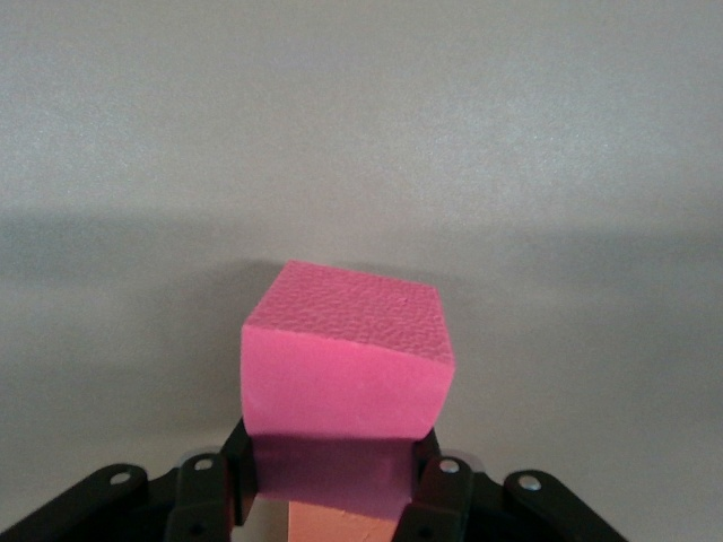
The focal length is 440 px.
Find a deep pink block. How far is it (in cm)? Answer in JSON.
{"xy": [347, 356], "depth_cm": 12.3}
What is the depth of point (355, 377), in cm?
12.6
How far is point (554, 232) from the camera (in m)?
0.223
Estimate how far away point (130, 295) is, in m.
0.205
